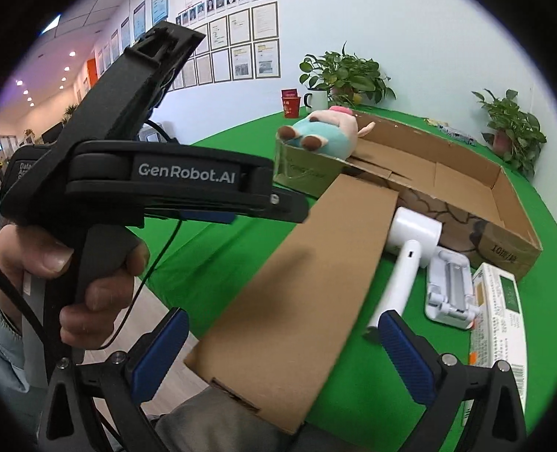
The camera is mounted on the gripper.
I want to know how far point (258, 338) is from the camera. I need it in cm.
11.6
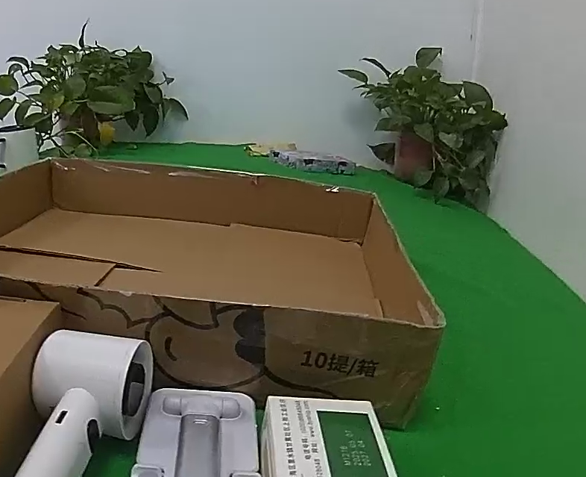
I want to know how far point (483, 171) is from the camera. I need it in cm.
108.5
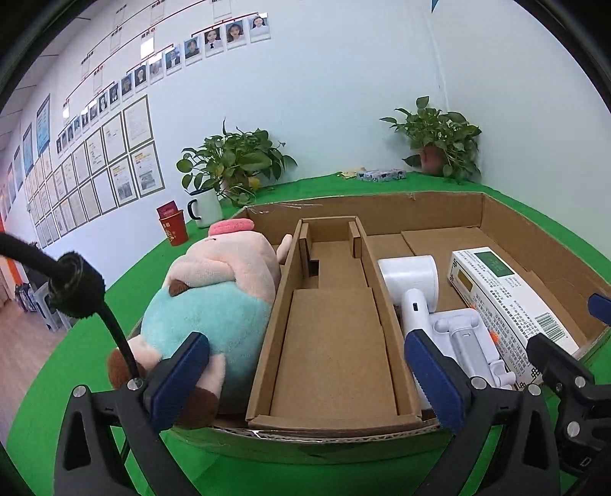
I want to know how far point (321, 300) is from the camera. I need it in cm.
18.4
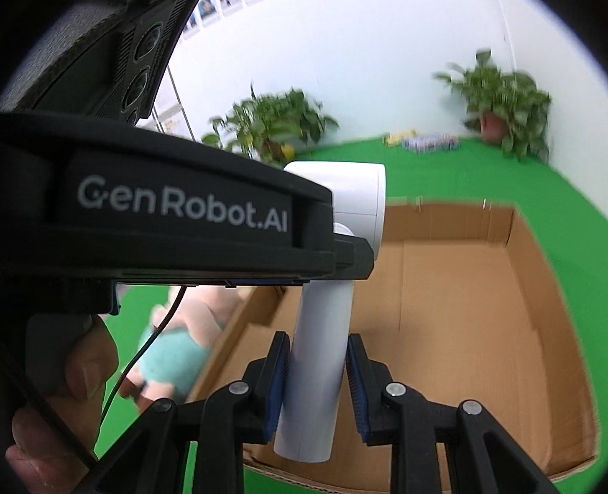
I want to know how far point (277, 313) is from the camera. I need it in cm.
30.1
